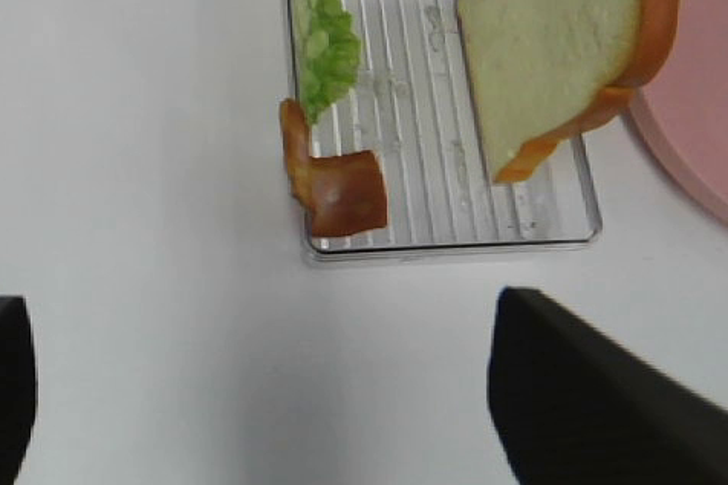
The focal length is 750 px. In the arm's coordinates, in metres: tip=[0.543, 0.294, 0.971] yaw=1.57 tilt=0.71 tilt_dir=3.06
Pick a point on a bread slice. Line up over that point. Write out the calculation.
Bread slice: at (571, 11)
Where the gripper would land: (209, 390)
Offset right in the image ≈ 0.145 m
Offset up in the image ≈ 0.152 m
Image right, in the arm's axes = (cos(yaw), sin(yaw)) = (cos(1.57), sin(1.57)) = (0.001, 1.000)
Image up, in the arm's axes = (-sin(yaw), cos(yaw)) = (-1.000, 0.001)
Move = offset right × image right + offset up × image up = 0.145 × (0.001, 1.000) + 0.152 × (-1.000, 0.001) = (-0.152, 0.145) m
Target = tip + move = (0.543, 0.294) + (-0.152, 0.145) = (0.391, 0.439) m
Distance to move = √((-0.152)² + 0.145²) = 0.210 m
Lined up already (within 0.02 m)? 0.210 ≥ 0.02, so no
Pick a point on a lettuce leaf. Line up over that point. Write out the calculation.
Lettuce leaf: at (326, 43)
Where the gripper would land: (209, 390)
Offset right in the image ≈ 0.046 m
Offset up in the image ≈ 0.148 m
Image right, in the arm's axes = (cos(yaw), sin(yaw)) = (cos(1.57), sin(1.57)) = (0.001, 1.000)
Image up, in the arm's axes = (-sin(yaw), cos(yaw)) = (-1.000, 0.001)
Move = offset right × image right + offset up × image up = 0.046 × (0.001, 1.000) + 0.148 × (-1.000, 0.001) = (-0.148, 0.046) m
Target = tip + move = (0.543, 0.294) + (-0.148, 0.046) = (0.395, 0.340) m
Distance to move = √((-0.148)² + 0.046²) = 0.155 m
Lined up already (within 0.02 m)? 0.155 ≥ 0.02, so no
